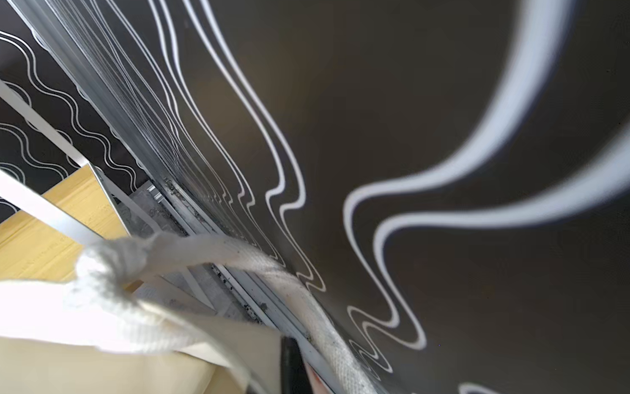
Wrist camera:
Along the camera's viewing axis, how much farther is the surface at (x=218, y=35) than the surface at (x=477, y=94)? Reply in plain English.
=> I'd say 2.5 centimetres.
Work out how much farther the surface at (x=369, y=255) lies from the camera than the surface at (x=522, y=114) does. Reply in plain English.
=> About 4.5 centimetres.
How far are the surface at (x=603, y=167) and the surface at (x=200, y=114) from each other? Reply in plain English.
=> Roughly 10.2 centimetres in a straight line.
At what distance from the camera does the surface at (x=23, y=83) appear? Reply in plain English.
=> It's about 34.4 centimetres away.
